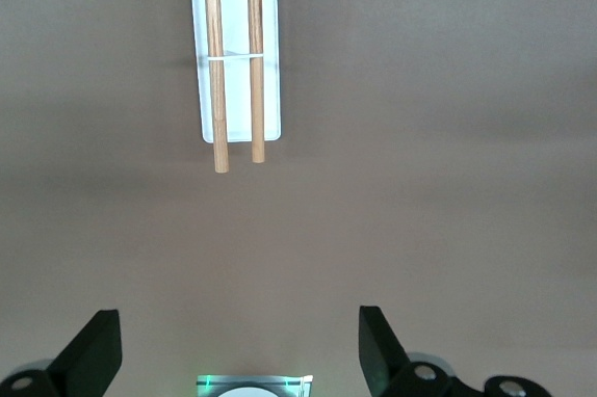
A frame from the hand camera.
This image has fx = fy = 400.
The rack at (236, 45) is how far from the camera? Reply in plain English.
49.3 centimeters from the camera.
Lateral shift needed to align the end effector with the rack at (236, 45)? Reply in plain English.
Close to 2.8 centimeters to the left.
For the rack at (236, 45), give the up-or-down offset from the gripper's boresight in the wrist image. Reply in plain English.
Jog 17.6 centimeters up.
